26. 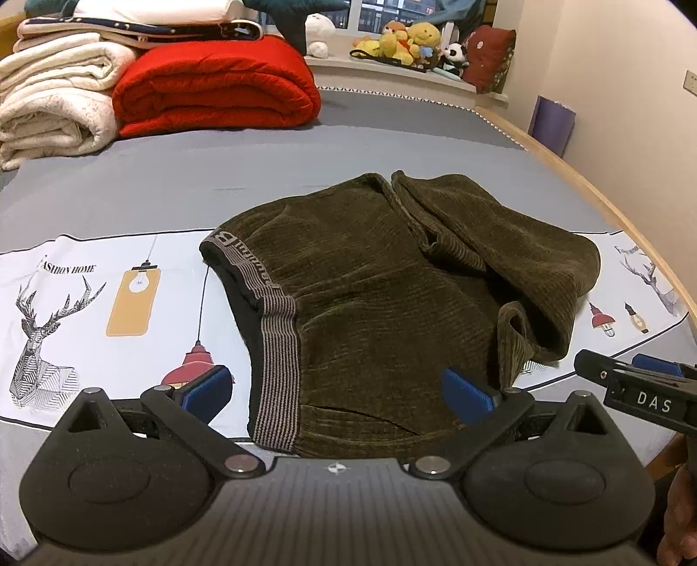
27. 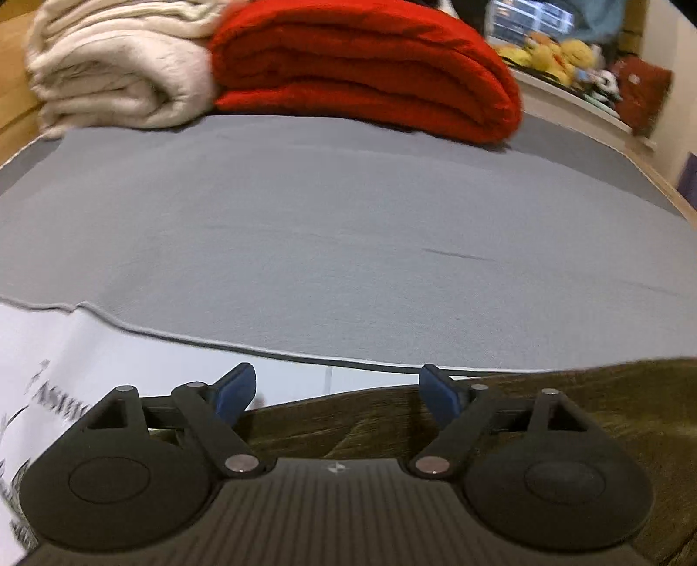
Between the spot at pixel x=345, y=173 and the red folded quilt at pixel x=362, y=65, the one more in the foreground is the spot at pixel x=345, y=173.
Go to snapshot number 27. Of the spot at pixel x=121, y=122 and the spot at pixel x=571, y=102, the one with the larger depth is the spot at pixel x=571, y=102.
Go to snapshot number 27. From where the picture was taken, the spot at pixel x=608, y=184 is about 53.8 cm away.
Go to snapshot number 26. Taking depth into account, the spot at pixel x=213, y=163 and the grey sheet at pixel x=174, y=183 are 10.6 cm apart.
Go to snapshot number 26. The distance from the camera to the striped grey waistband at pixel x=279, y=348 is 30.7 cm.
